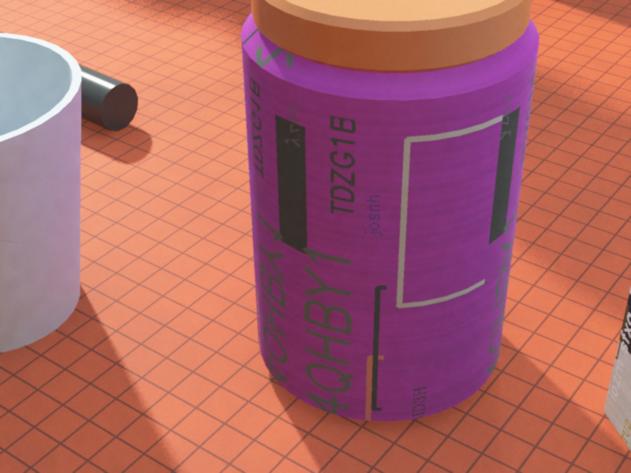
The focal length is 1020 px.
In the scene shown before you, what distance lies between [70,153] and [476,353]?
15.4cm

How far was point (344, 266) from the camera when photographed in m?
0.304

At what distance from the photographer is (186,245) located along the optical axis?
0.431 m

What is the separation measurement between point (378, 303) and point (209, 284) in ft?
0.385

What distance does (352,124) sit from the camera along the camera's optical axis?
0.902 feet

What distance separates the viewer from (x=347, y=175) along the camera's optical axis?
11.20 inches

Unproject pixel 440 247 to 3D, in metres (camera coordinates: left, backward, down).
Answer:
(-0.037, -0.300, 0.003)

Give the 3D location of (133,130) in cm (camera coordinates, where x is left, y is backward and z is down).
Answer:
(9.2, -51.2, -5.3)

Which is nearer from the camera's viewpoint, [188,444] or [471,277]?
[471,277]

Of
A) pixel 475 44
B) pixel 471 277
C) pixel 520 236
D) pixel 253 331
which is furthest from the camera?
pixel 520 236

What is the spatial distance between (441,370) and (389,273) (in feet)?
0.152

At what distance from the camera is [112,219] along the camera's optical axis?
44.7 cm

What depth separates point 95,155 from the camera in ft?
1.614

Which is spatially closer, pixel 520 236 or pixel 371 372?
pixel 371 372

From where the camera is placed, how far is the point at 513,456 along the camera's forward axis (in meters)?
0.333

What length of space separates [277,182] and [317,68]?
0.138 feet

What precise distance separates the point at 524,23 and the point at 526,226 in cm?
16.9

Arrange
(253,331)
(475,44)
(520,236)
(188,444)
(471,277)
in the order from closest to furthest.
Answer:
(475,44)
(471,277)
(188,444)
(253,331)
(520,236)

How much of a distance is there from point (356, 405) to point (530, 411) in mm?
62

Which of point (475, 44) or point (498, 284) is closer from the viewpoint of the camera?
point (475, 44)

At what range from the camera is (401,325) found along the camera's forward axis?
31.4 centimetres

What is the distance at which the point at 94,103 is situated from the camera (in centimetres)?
49.6

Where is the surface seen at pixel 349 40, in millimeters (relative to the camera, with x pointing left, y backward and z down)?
(-9, -265, -51)
